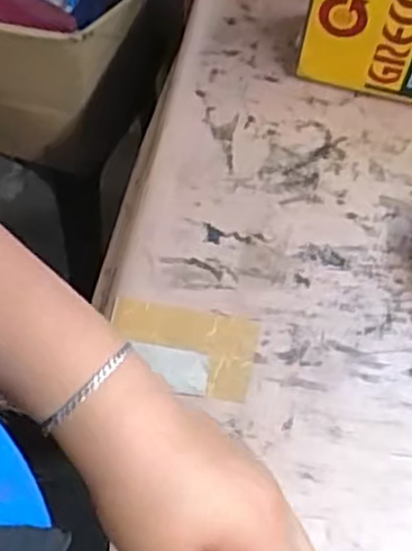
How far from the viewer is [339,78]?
2.368 ft

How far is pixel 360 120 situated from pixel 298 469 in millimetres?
346

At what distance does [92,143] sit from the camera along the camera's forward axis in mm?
1245

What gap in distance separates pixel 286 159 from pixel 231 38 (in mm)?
158

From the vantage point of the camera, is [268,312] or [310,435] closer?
[310,435]

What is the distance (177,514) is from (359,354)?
0.311 meters

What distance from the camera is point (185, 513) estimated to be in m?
0.293

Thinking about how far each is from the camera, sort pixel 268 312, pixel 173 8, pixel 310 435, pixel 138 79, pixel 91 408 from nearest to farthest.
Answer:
pixel 91 408, pixel 310 435, pixel 268 312, pixel 173 8, pixel 138 79

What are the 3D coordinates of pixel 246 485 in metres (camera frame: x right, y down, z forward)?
(0.017, 0.090, 0.317)

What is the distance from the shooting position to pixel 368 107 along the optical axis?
0.720 m

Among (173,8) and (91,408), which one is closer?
(91,408)

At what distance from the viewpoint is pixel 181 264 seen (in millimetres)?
604

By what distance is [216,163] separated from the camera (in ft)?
2.193

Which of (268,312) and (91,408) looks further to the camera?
(268,312)

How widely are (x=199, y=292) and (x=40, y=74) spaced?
0.488 meters

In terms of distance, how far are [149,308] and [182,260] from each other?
0.192ft

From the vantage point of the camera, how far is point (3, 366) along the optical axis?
296 millimetres

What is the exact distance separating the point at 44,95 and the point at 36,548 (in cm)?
84.1

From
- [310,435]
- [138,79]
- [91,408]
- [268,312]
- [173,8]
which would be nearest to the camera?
[91,408]

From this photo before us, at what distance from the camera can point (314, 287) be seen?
605 millimetres

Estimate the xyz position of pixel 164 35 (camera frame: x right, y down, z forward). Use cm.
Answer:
(-5.9, -33.2, 106.3)

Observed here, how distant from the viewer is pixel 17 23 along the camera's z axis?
92.0cm

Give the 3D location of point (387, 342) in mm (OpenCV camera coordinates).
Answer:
(139, 52, 583)
